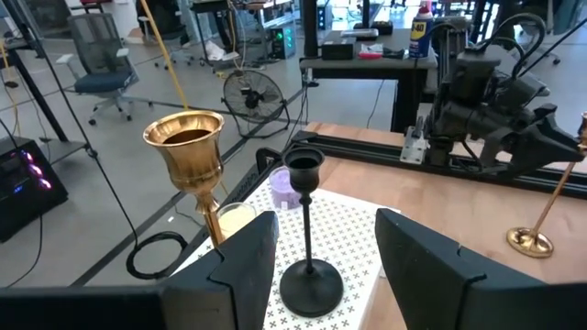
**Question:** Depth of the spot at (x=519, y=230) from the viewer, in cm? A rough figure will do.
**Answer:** Around 53 centimetres.

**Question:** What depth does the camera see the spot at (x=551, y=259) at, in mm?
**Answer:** 490 millimetres or so.

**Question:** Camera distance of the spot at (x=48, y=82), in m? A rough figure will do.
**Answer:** It's about 3.60 metres away.

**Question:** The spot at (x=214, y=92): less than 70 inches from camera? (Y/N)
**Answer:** N

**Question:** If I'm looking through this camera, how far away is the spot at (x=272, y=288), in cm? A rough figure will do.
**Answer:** I'd say 33 centimetres.

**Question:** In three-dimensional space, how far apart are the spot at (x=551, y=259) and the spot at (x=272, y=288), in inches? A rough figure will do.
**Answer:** About 19 inches.

